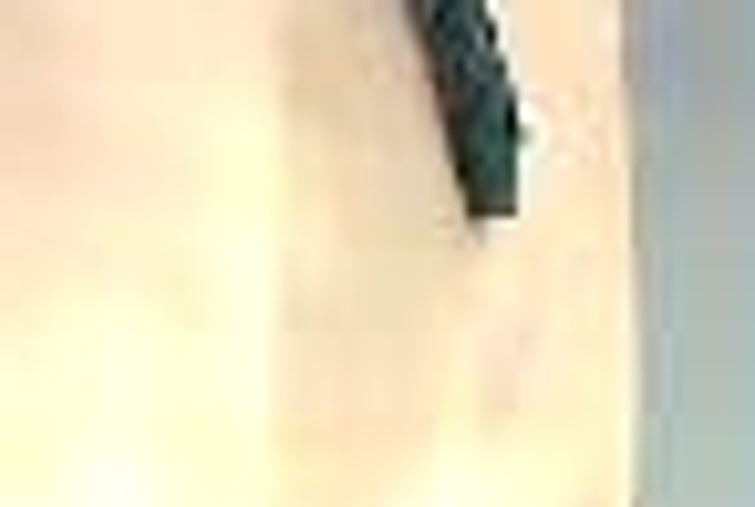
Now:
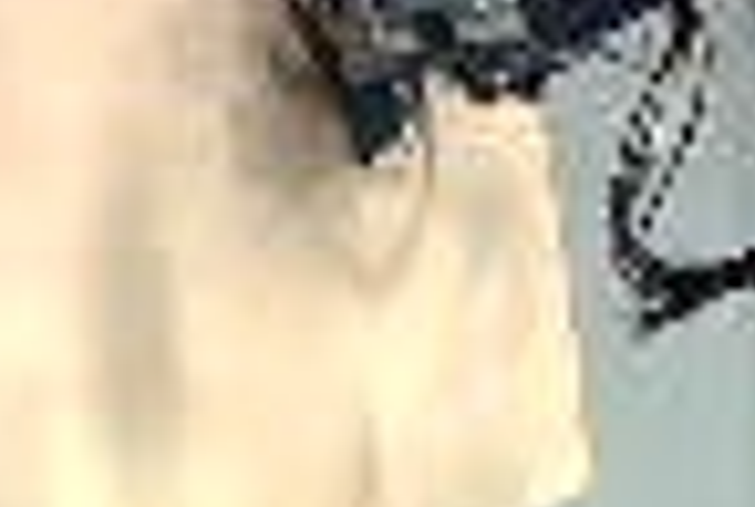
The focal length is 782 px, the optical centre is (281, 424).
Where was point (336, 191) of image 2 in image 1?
[437, 244]
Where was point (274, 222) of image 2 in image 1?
[370, 267]
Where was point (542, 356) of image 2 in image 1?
[610, 435]
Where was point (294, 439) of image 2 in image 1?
[364, 492]
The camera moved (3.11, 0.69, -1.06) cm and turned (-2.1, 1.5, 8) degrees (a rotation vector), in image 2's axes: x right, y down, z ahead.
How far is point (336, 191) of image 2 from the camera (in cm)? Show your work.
Match in image 1: (437, 244)
Lens distortion: small
With the camera's turn undone = (437, 244) rotated by (2.1, -1.5, -8) degrees = (389, 196)
Shift in x = 389 - 336 = 53 px
Pixels from centre = 389 - 281 = 108 px
Depth = (focal length × move right - pixels from centre × move ahead) / shift = (782 × 3.11 - 108 × (-1.06)) / 53 = (2432.02 - (-114.48)) / 53 = 2546.5 / 53 = 48.0 cm
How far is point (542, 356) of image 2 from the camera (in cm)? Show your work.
Match in image 1: (610, 435)
Lens distortion: too large to triangulate
Depth by eye ≈ 66.6 cm
